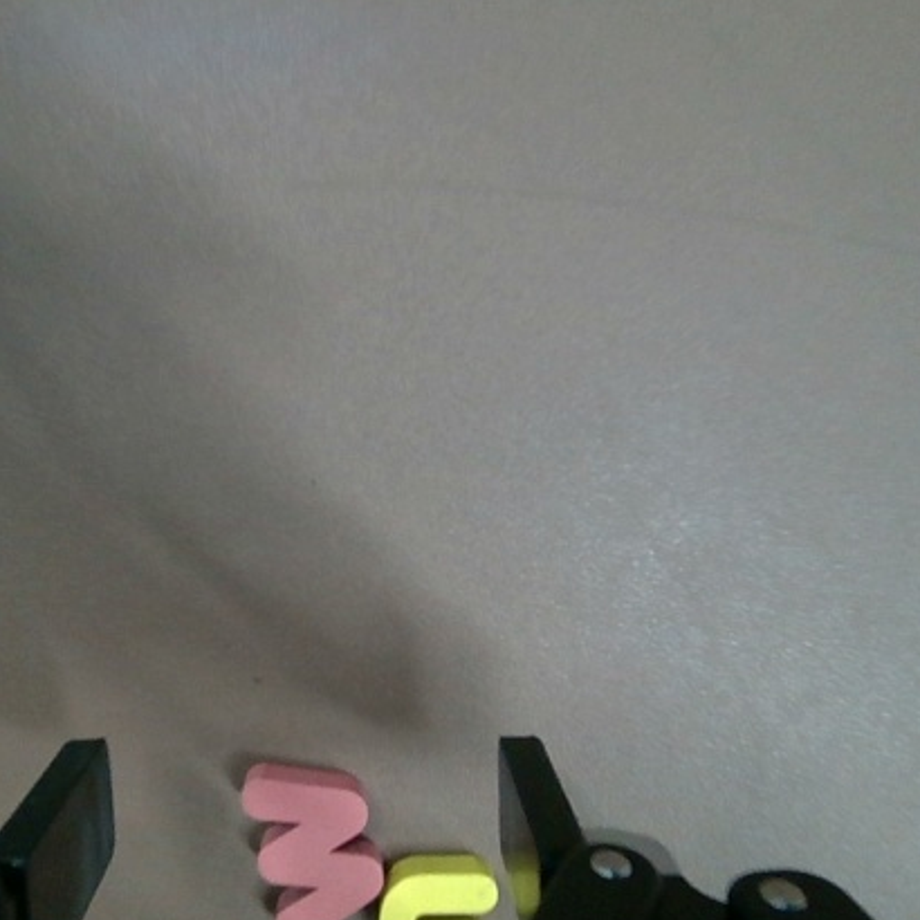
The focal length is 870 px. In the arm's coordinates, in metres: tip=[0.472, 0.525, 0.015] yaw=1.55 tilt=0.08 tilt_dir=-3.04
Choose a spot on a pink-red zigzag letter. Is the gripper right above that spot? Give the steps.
Pink-red zigzag letter: at (315, 856)
Where the gripper would land: (310, 732)
Gap right in the picture ≈ 0.001 m
Gap up in the picture ≈ -0.023 m
Picture right, in the arm's axes = (cos(yaw), sin(yaw)) = (cos(1.55), sin(1.55)) = (0.021, 1.000)
Picture up, in the arm's axes = (-sin(yaw), cos(yaw)) = (-1.000, 0.021)
Move = gap right × picture right + gap up × picture up = 0.001 × (0.021, 1.000) + (-0.023) × (-1.000, 0.021) = (0.023, 0.001) m
Goal = tip + move = (0.472, 0.525) + (0.023, 0.001) = (0.495, 0.526) m
Distance to move = √(0.023² + 0.001²) = 0.023 m
Lined up (within 0.02 m)? 0.023 ≥ 0.02, so no
